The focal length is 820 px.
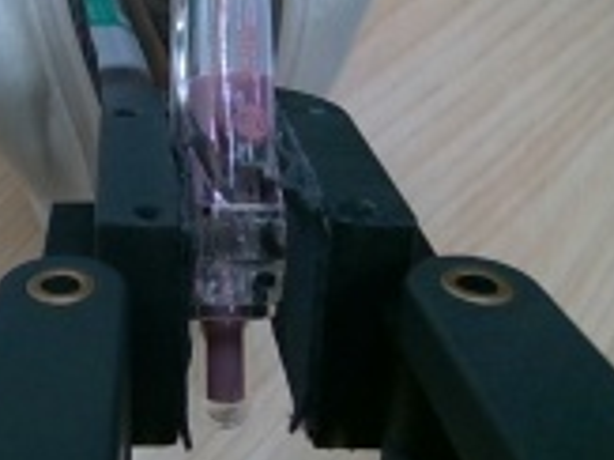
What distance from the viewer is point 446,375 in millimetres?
71

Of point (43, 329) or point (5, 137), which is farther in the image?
point (5, 137)

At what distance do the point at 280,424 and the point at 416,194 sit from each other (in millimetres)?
74

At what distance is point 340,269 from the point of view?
8.0cm

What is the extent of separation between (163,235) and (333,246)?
0.052ft

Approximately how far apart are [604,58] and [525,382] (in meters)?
0.224

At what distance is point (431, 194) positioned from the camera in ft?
0.756

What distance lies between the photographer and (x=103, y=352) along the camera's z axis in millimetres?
66

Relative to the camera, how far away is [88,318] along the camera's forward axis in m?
0.069

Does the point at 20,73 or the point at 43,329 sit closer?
the point at 43,329

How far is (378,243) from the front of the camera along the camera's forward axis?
0.080 m

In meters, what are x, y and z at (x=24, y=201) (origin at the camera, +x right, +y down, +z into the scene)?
(-0.073, -0.007, 0.204)

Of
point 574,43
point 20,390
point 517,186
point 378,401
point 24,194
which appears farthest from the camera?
point 574,43

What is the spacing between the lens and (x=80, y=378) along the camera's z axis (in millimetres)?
63

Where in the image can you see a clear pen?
[224, 50]

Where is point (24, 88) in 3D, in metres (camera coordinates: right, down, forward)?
(-0.044, -0.022, 0.122)

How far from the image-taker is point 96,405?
6.0 cm
